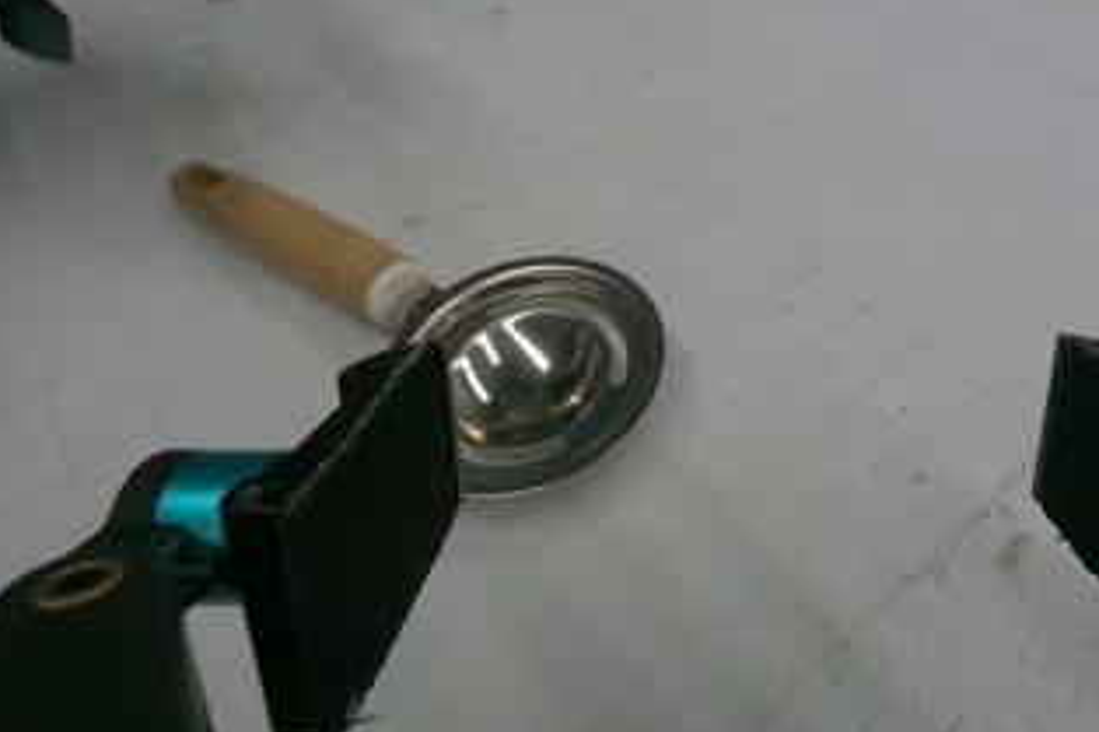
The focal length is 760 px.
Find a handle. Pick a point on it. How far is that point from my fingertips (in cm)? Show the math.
Where the fingertips would meet: at (727, 394), depth ≈ 11.2 cm
Handle: at (309, 246), depth ≈ 21.5 cm
Forward = object depth − fingertip depth = 21.5 − 11.2 = 10.3 cm
Right of the fingertips ≈ -11.0 cm
Down from the fingertips ≈ -3.6 cm
Total distance = √(forward² + right² + down²) = √(10.3² + (-11.0)² + (-3.6)²) = 15.5 cm
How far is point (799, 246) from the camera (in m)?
0.22
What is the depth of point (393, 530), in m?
0.08
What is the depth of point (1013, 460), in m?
0.17
